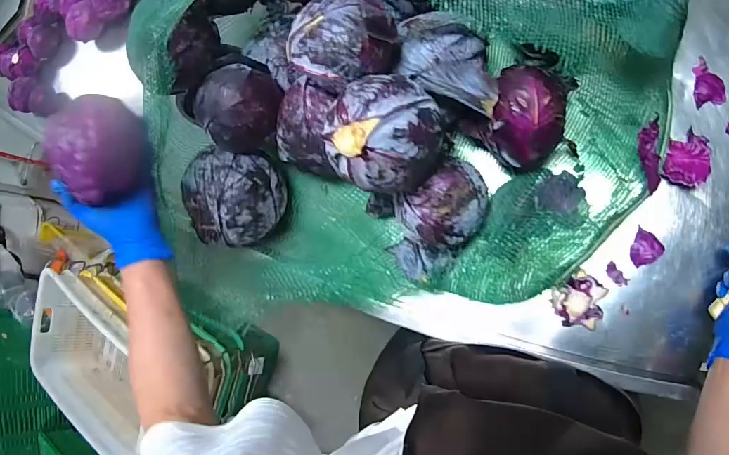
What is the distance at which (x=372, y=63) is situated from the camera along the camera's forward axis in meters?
0.449

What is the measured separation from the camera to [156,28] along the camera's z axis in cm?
46.0

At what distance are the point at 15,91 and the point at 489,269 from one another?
1330 mm

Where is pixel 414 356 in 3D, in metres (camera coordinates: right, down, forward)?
(0.056, 0.151, 0.486)

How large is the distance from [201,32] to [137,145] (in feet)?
0.593

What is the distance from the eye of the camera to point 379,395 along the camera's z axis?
452mm

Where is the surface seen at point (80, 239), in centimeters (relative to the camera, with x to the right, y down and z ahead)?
(-135.4, 11.7, 175.9)

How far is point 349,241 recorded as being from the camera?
572 mm

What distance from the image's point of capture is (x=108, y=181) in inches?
16.05

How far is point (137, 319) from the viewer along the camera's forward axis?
0.404m

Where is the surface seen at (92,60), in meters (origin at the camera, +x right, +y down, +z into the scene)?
(-0.769, -0.426, 0.971)

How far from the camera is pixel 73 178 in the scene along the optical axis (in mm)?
375

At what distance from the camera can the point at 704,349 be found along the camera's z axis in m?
0.445

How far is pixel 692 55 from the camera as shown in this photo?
0.456 m

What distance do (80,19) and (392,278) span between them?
0.999 meters

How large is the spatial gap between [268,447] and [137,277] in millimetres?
252
